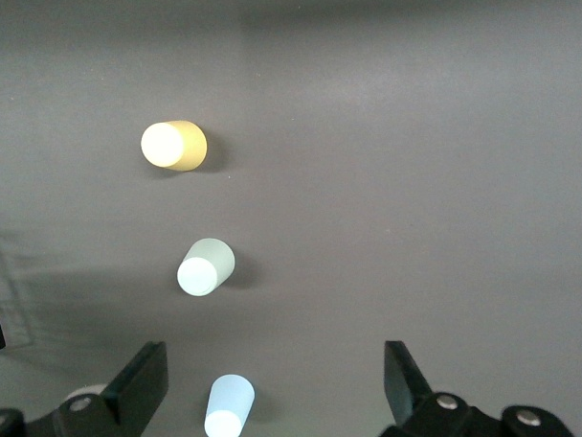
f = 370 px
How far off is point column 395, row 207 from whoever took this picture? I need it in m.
0.578 m
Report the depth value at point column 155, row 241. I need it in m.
0.593 m
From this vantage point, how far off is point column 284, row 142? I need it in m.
0.563 m
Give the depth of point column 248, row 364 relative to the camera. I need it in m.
0.628 m
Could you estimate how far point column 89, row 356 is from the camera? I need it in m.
0.629 m
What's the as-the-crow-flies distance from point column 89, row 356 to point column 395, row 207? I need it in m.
0.573 m
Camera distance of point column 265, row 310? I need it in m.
0.611 m
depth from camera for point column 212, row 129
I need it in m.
0.562 m
